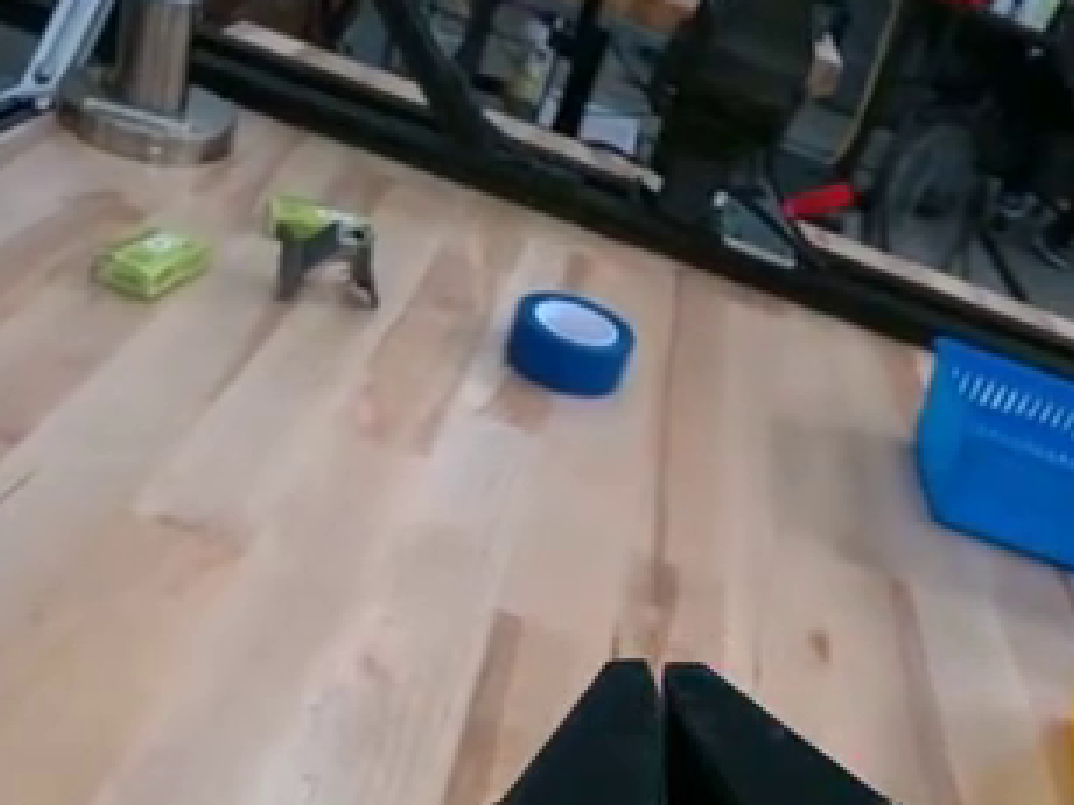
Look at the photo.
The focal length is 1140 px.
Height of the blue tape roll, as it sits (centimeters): 2.5
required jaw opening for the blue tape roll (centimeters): 5.9
